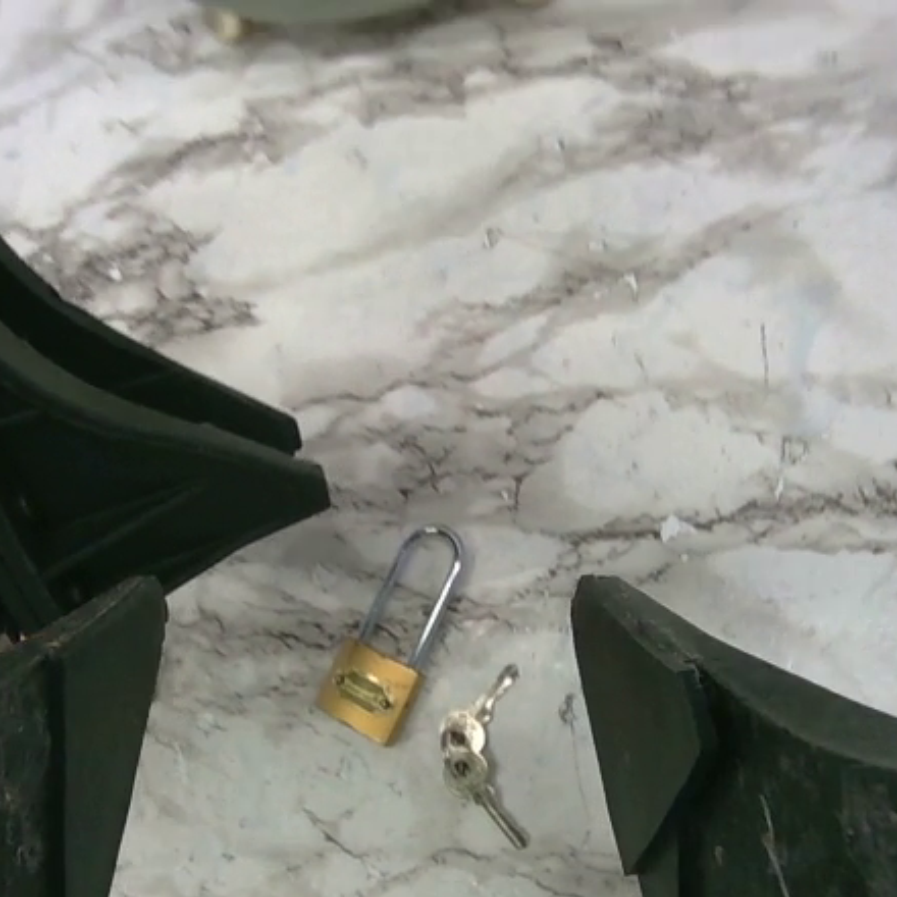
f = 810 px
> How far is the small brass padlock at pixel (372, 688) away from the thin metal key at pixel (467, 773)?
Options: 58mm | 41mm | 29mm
41mm
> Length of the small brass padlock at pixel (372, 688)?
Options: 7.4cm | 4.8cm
7.4cm
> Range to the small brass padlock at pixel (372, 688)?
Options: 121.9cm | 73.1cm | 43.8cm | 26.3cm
26.3cm
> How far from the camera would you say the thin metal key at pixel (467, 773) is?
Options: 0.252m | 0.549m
0.252m
